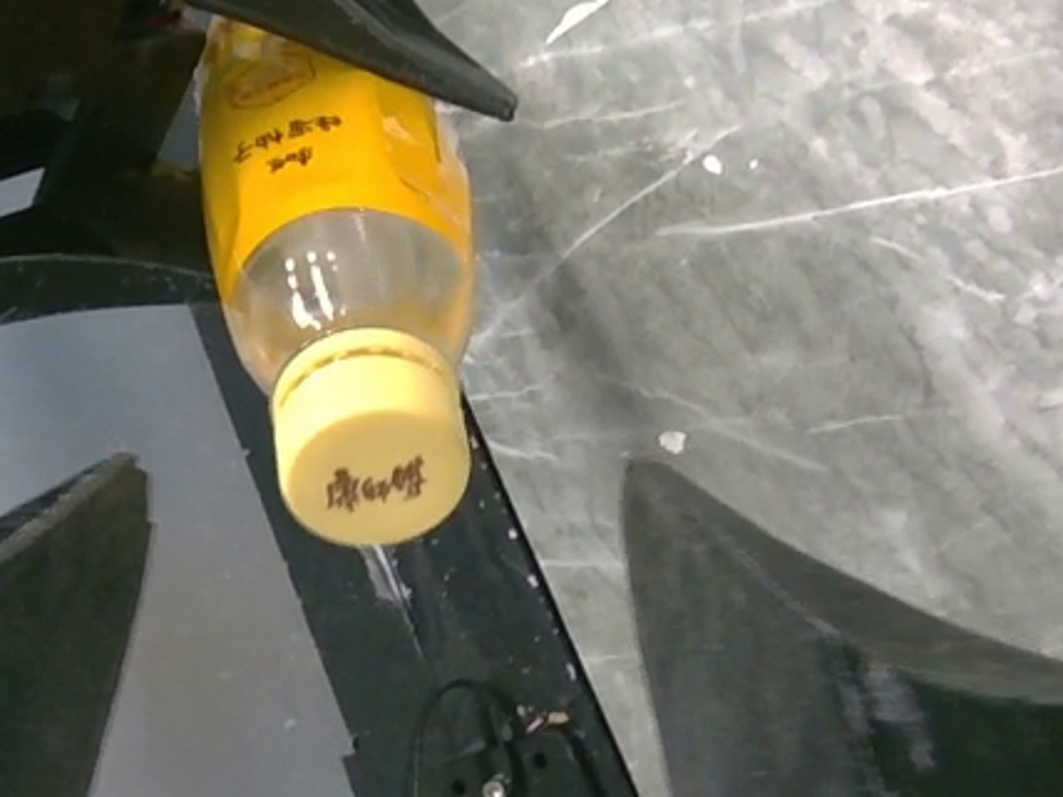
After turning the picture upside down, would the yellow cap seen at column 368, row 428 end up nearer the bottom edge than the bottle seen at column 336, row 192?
no

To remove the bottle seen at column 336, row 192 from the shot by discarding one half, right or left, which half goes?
left

